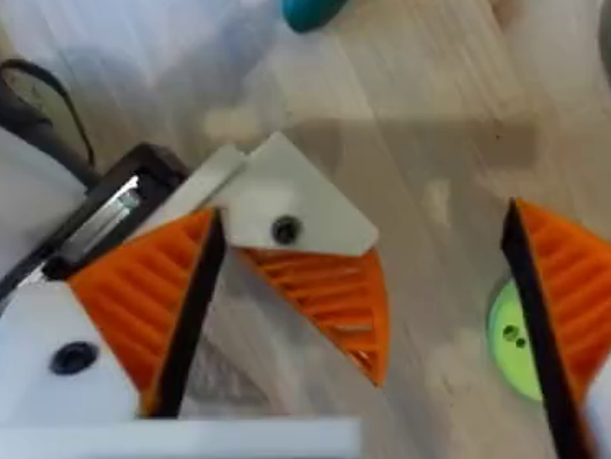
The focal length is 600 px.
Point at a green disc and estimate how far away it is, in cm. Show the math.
Pixel: (506, 328)
Endpoints: (498, 293), (521, 394)
Size in the image = √((521 − 498)² + (394 − 293)²) = 104 px
True size ≈ 6.4 cm
Depth = focal length × true size / size in the image = 600 × 6.4 / 104 = 36.9 cm
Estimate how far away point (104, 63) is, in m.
0.364
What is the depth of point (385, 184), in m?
0.374
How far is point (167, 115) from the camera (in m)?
0.368
